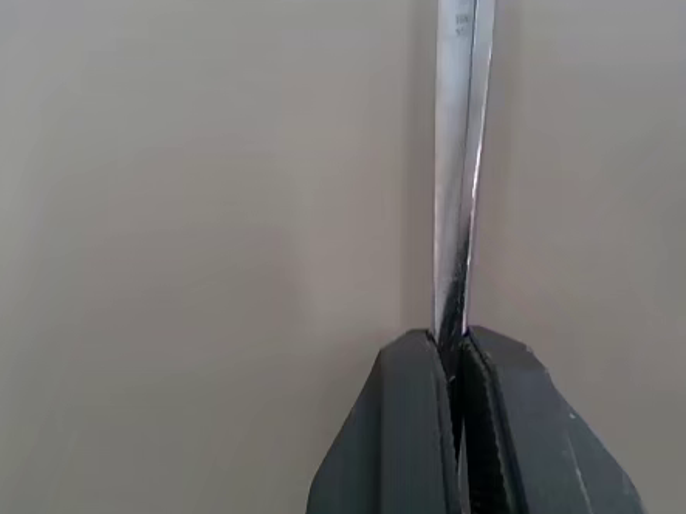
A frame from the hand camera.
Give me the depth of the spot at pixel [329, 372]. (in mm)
103 mm.

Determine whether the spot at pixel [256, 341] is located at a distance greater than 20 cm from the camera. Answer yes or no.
No.

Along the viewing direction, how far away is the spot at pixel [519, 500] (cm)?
5.9 cm.

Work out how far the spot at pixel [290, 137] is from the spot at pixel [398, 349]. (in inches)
2.0 in.

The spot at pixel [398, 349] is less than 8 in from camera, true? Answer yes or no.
Yes.

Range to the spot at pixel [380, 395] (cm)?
7.4 cm.

